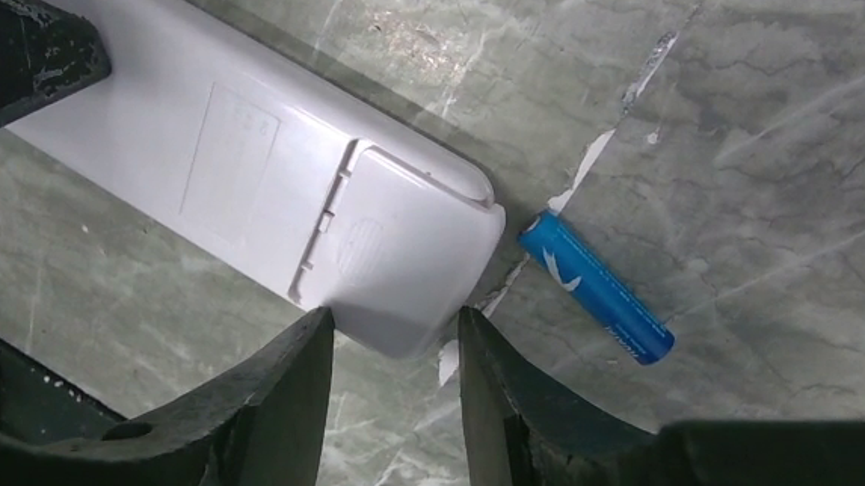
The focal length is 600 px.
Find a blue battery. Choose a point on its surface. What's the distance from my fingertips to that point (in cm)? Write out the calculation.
Where the fingertips would meet: at (392, 319), depth ~ 14.9 cm
Blue battery: at (548, 240), depth ~ 13.1 cm
Forward = object depth - fingertip depth = 13.1 - 14.9 = -1.8 cm
Right of the fingertips ~ 3.5 cm
Down from the fingertips ~ -2.0 cm
Distance = sqrt(forward**2 + right**2 + down**2) = sqrt((-1.8)**2 + 3.5**2 + (-2.0)**2) = 4.4 cm
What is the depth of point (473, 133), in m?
0.136
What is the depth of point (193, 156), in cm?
14.3
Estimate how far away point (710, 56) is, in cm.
11.4
